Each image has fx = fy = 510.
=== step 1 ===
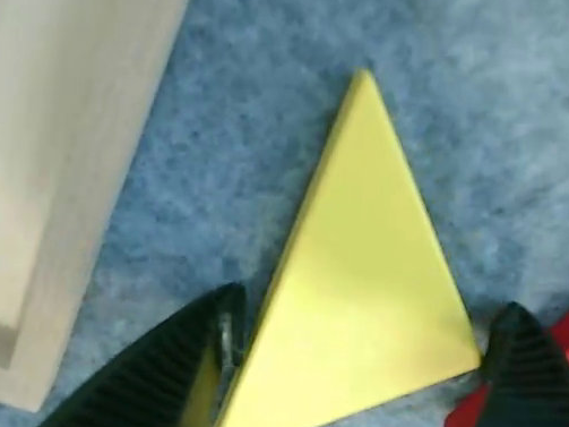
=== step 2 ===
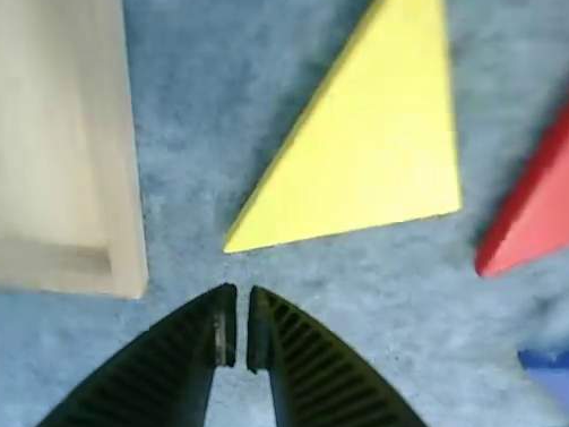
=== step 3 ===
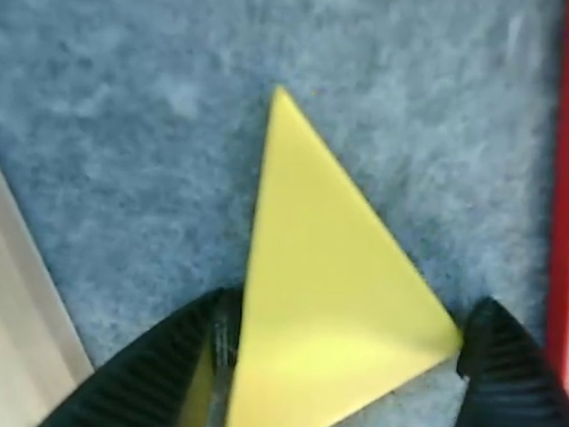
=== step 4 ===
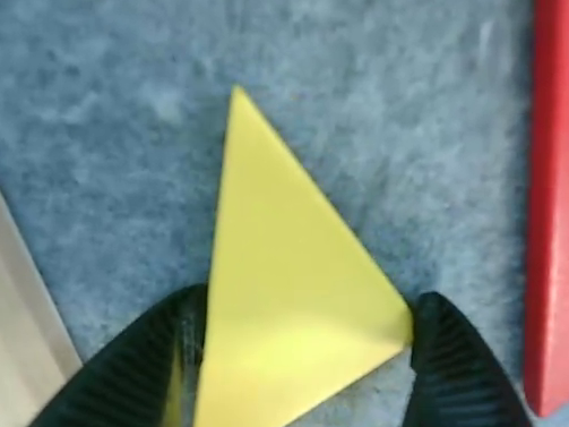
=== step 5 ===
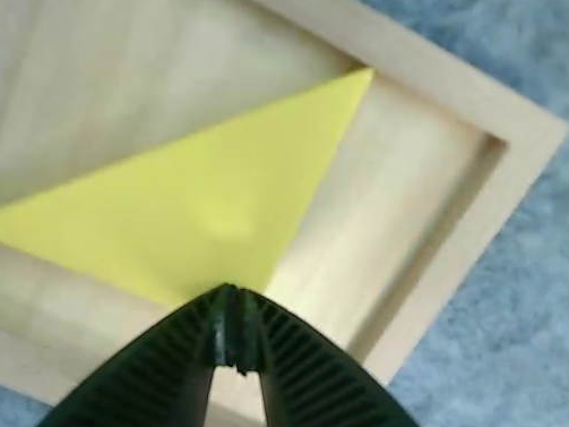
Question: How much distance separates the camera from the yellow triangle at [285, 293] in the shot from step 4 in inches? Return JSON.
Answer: {"value_in": 4.3}

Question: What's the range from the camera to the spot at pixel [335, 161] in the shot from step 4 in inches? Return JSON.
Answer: {"value_in": 4.3}

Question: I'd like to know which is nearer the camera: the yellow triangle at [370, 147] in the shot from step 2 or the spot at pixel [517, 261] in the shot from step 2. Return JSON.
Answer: {"value": "yellow triangle at [370, 147] in the shot from step 2"}

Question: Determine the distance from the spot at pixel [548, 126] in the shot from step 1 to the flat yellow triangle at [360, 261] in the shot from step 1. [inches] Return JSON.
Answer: {"value_in": 1.8}

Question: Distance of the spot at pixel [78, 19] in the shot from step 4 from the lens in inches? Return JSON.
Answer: {"value_in": 3.8}

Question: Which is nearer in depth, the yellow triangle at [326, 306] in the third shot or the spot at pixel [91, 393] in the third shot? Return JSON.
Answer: {"value": "spot at pixel [91, 393] in the third shot"}

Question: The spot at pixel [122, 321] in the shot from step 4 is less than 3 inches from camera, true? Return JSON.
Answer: {"value": false}

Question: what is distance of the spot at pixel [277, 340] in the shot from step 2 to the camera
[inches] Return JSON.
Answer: {"value_in": 4.2}

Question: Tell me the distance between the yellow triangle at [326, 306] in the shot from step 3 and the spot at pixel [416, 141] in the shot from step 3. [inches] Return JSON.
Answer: {"value_in": 1.5}

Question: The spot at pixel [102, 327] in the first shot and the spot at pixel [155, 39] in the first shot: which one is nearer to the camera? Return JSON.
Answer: {"value": "spot at pixel [155, 39] in the first shot"}

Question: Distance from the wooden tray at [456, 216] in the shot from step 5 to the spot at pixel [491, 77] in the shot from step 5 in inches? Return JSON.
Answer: {"value_in": 1.3}

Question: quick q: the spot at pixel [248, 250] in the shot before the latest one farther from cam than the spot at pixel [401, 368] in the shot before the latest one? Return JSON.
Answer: {"value": false}

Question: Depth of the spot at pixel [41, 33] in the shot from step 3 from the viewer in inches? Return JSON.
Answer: {"value_in": 3.8}

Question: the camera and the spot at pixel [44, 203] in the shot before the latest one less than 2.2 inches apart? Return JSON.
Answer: {"value": false}

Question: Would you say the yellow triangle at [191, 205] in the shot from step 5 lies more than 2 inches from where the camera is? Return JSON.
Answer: {"value": true}

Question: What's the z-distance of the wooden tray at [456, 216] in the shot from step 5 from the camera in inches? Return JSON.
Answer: {"value_in": 4.8}

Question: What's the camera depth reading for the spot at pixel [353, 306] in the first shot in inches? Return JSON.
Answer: {"value_in": 4.3}

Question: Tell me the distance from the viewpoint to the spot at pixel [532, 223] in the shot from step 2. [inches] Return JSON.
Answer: {"value_in": 5.6}

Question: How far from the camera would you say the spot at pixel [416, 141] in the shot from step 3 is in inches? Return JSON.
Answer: {"value_in": 4.1}

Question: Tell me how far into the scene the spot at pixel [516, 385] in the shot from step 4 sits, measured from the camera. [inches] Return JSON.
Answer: {"value_in": 5.1}

